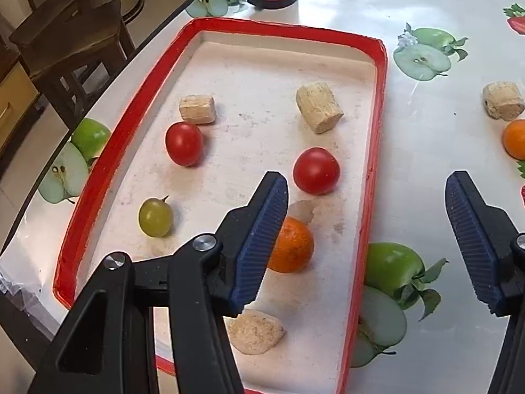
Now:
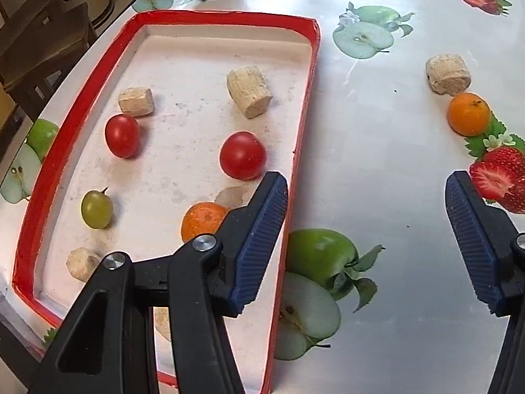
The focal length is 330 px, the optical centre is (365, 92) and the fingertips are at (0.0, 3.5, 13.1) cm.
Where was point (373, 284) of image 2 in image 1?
[437, 295]
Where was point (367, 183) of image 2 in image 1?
[432, 201]
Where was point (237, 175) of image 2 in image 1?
[311, 190]
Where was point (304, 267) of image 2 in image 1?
[374, 279]
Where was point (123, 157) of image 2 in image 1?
[185, 165]
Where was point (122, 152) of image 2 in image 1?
[184, 160]
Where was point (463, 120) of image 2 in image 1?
[518, 145]
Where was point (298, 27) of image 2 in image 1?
[363, 46]
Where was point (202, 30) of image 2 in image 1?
[263, 41]
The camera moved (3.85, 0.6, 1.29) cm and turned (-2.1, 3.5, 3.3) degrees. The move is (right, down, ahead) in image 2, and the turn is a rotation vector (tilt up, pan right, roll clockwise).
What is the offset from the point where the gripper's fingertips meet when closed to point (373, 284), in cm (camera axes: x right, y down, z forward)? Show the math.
Same point in image 1: (437, 295)
Lens distortion: too large to triangulate
Depth ≈ 17.7 cm
Right of the camera ≈ 0.5 cm
Down from the camera ≈ 11.8 cm
From the fingertips = (right, down, depth) - fingertips = (0.5, 11.8, 17.7) - (0.0, 3.5, 13.1) = (0.5, 8.3, 4.6) cm
Between the fingers? no
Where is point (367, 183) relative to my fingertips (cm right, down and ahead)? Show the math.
Same point in image 1: (432, 201)
Lens distortion: too large to triangulate
Depth ≈ 22.5 cm
Right of the camera ≈ 0.1 cm
Down from the camera ≈ 6.4 cm
From the fingertips = (right, down, depth) - fingertips = (0.1, 6.4, 22.5) - (0.0, 3.5, 13.1) = (0.1, 2.9, 9.4) cm
Between the fingers? no
